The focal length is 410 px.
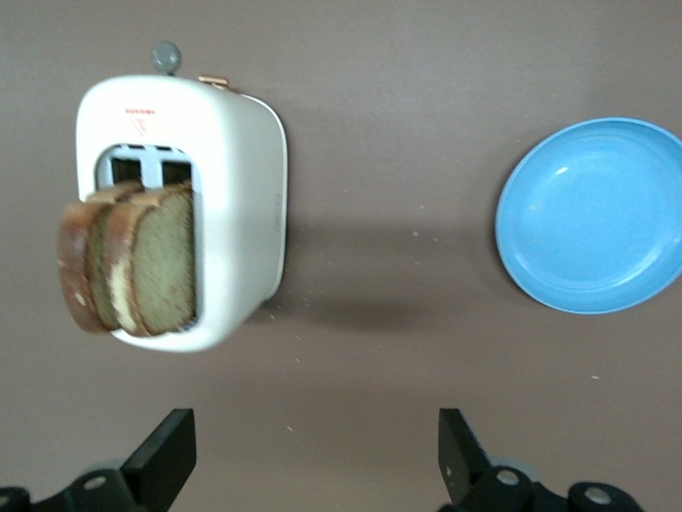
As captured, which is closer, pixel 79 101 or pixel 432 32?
pixel 432 32

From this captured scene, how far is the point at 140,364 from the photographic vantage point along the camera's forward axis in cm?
54.7

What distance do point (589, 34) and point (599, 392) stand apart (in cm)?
38.8

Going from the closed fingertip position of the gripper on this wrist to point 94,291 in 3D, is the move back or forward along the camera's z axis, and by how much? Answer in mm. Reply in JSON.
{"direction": "forward", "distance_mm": 111}

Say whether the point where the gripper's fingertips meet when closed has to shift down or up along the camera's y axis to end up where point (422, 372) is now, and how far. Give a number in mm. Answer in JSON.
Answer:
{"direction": "down", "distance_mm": 74}

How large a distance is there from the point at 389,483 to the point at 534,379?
235 mm

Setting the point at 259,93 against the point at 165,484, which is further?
the point at 259,93

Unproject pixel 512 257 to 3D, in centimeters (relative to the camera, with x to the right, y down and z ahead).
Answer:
(17.9, -0.3, 43.9)

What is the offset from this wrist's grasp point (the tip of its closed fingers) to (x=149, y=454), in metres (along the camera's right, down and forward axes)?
(-0.045, -0.007, -0.047)

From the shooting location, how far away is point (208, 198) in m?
0.309

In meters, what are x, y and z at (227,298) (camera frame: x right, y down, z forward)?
(-0.095, 0.031, 0.337)

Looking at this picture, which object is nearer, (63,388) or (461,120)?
(461,120)

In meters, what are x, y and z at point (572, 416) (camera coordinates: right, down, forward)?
(0.275, 0.188, 0.493)

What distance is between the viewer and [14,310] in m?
0.550

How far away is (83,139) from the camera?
311mm

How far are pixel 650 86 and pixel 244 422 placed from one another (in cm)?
59.9

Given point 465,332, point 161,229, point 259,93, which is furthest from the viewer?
point 465,332

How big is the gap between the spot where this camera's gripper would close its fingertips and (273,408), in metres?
0.406

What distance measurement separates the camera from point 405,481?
0.543 metres

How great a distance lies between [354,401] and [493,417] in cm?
17.3

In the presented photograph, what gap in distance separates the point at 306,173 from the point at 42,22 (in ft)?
1.091

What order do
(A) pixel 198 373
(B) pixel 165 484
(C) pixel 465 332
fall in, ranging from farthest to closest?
(A) pixel 198 373 > (C) pixel 465 332 > (B) pixel 165 484

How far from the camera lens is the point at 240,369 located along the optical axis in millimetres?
531

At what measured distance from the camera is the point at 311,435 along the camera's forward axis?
1.780 ft

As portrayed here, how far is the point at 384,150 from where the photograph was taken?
0.444 meters

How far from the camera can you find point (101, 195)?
289 millimetres

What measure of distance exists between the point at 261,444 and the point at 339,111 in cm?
43.6
